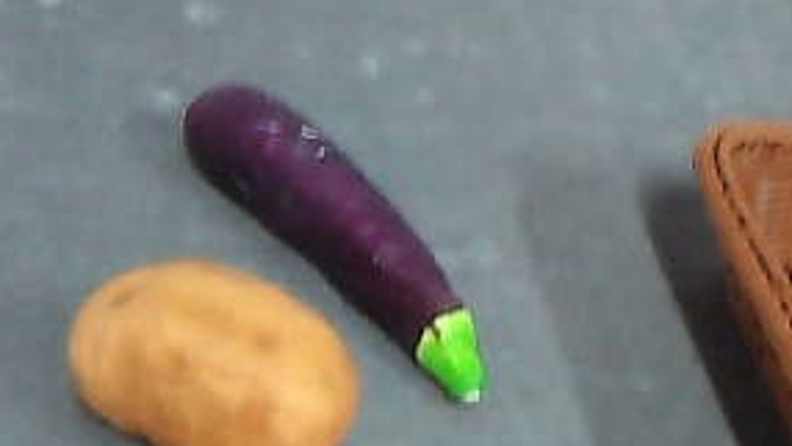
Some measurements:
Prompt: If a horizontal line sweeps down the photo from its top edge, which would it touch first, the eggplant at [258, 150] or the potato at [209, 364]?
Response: the eggplant

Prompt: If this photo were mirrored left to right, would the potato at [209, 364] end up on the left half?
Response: no

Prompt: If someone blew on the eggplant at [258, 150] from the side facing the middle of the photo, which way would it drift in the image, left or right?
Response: left

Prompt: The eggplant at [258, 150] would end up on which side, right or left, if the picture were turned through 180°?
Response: right

